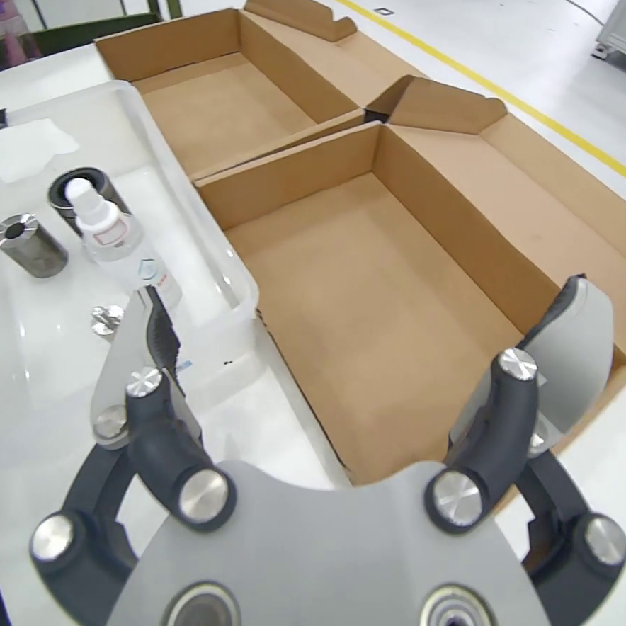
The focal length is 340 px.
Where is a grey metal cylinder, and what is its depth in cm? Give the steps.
Pixel: (29, 244)
Edges: (4, 220), (57, 273)
Size in pixels = √((57 - 4)² + (273 - 220)²) = 75 px
Real size ≈ 6.3 cm
Depth = focal length · real size / size in pixels = 340 · 6.3 / 75 = 28.6 cm
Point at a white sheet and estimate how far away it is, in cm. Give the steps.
Pixel: (29, 150)
Edges: (16, 126), (43, 168)
Size in pixels = √((43 - 16)² + (168 - 126)²) = 50 px
Real size ≈ 4.6 cm
Depth = focal length · real size / size in pixels = 340 · 4.6 / 50 = 31.3 cm
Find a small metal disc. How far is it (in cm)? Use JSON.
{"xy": [105, 318], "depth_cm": 24.8}
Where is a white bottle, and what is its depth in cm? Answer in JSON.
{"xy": [117, 232], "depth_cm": 22.6}
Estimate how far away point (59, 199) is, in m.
0.283
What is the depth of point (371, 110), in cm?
39.2
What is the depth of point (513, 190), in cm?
39.1
